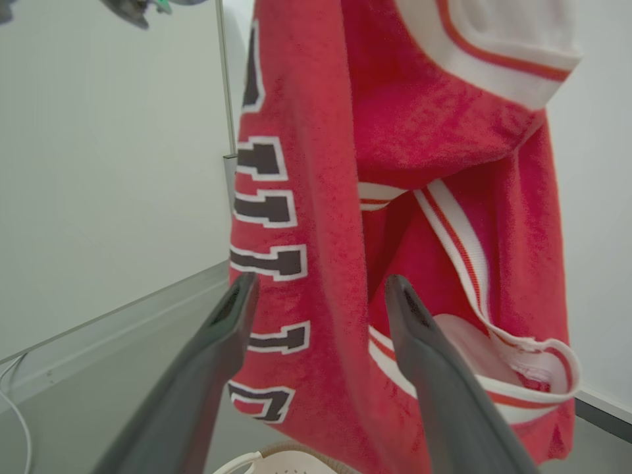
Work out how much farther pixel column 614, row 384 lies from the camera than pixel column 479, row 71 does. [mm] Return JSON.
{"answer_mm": 411}
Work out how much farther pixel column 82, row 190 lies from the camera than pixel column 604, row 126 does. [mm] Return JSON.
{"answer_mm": 153}
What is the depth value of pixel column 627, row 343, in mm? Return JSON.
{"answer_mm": 496}
